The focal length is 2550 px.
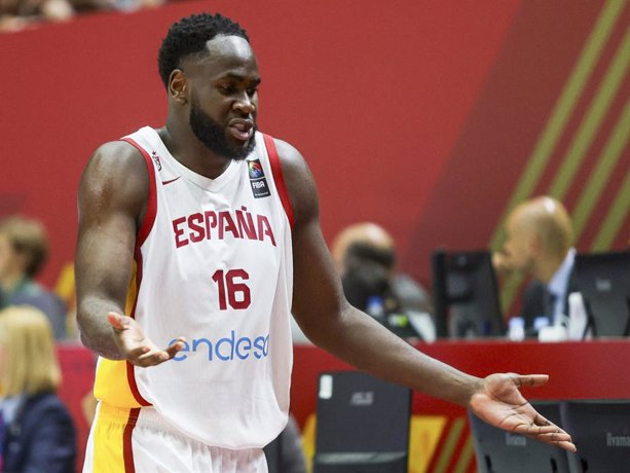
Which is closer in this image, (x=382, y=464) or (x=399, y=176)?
(x=382, y=464)

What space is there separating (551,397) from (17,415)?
4001 mm

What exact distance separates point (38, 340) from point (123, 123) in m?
6.95

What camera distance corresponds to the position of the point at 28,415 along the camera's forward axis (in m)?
13.5

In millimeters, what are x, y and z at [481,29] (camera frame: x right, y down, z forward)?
(1109, -1379, 17016)

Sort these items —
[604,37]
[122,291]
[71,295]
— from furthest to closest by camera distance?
[71,295], [604,37], [122,291]

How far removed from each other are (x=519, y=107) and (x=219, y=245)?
9.89 meters

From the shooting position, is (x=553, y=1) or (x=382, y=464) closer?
(x=382, y=464)

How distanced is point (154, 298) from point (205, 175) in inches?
20.1

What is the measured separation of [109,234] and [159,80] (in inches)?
545

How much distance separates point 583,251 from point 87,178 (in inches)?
381

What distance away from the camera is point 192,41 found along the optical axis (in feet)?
23.7

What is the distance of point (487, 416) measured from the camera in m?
6.82

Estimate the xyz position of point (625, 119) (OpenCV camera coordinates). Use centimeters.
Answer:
(194, -73, 1594)

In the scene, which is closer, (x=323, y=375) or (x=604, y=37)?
(x=323, y=375)

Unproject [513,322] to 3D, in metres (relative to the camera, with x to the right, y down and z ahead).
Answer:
(1.07, 0.46, 13.77)

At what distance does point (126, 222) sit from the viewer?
22.2 feet

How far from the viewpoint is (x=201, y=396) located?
6957 millimetres

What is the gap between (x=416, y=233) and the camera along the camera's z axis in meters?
17.9

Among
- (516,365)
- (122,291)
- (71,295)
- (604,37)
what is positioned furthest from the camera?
(71,295)

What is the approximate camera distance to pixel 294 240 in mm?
7539

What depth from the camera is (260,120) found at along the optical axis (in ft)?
63.1

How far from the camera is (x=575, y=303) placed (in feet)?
41.1
